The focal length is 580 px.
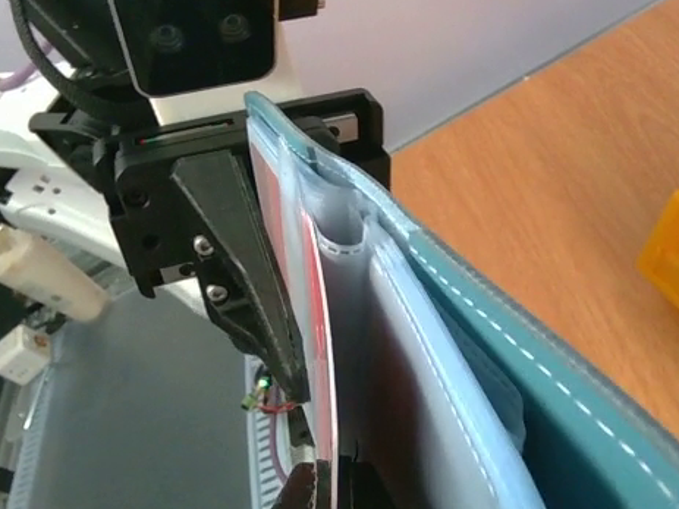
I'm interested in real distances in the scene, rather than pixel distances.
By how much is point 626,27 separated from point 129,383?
71.0 centimetres

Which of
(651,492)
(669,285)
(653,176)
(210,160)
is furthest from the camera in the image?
(653,176)

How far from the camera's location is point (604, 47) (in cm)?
63.7

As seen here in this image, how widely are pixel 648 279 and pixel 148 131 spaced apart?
41.1 cm

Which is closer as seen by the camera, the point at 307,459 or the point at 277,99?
the point at 277,99

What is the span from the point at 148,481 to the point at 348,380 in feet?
1.861

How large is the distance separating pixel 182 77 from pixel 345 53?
0.564m

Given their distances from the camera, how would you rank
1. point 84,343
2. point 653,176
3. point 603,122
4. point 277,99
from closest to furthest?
point 277,99 < point 653,176 < point 603,122 < point 84,343

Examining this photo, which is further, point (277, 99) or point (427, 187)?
point (427, 187)

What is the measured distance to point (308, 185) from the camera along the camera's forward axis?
0.115 metres

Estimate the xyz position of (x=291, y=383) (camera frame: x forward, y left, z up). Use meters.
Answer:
(0.145, 0.012, -0.033)

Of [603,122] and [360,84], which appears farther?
[360,84]

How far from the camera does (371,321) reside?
0.107 meters

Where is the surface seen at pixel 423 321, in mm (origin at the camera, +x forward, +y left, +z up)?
(84, -12, -10)

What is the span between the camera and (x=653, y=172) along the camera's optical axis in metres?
0.516

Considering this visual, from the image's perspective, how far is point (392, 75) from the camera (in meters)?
0.732

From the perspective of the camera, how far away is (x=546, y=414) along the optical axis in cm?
7.6

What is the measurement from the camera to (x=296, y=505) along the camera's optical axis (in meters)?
0.075

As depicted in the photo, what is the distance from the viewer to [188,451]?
598 millimetres

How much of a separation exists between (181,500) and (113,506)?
9.9cm

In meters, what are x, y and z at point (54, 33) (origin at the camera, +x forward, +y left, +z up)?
(0.245, 0.120, 0.093)

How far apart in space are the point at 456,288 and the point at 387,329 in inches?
0.60

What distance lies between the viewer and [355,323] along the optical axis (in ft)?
0.361
